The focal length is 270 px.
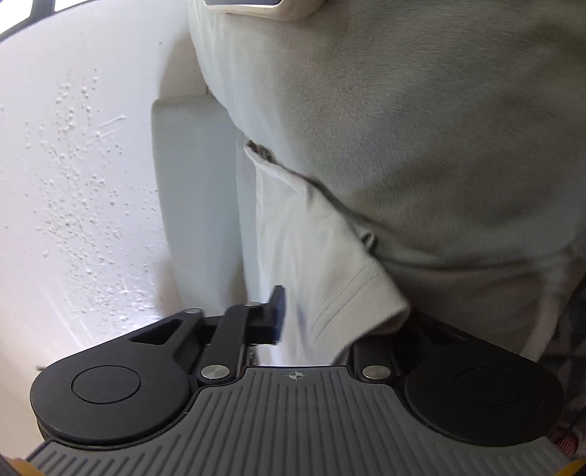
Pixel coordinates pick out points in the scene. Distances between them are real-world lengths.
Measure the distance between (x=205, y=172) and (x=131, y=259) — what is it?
0.514m

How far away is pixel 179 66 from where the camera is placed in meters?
0.576

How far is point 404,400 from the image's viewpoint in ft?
0.160

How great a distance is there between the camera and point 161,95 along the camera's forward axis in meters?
0.605

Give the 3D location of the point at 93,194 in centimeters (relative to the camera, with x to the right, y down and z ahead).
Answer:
(-65.8, -13.2, 68.4)

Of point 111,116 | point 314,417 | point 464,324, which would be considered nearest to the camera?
point 314,417

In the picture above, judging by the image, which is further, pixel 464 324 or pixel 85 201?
pixel 85 201

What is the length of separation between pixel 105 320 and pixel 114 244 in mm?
447

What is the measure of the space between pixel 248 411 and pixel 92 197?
931 millimetres

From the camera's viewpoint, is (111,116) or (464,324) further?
(111,116)

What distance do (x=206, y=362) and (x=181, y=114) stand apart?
2.014 feet

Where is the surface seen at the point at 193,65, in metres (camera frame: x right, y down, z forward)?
(-0.283, -0.459, 0.586)

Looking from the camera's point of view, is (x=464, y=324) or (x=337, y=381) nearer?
(x=337, y=381)

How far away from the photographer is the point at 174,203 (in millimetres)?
665

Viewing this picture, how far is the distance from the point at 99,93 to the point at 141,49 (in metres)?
0.171

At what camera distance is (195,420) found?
43 millimetres

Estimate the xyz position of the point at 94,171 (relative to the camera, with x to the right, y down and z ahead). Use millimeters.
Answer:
(-631, -199, 648)

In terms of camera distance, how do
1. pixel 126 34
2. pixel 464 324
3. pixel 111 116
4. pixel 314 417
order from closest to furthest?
1. pixel 314 417
2. pixel 464 324
3. pixel 126 34
4. pixel 111 116

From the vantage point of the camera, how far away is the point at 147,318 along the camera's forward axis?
101.5cm

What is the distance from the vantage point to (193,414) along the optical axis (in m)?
0.045

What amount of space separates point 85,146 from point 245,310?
2.795ft

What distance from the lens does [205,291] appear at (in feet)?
2.720

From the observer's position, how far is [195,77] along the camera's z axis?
0.607m
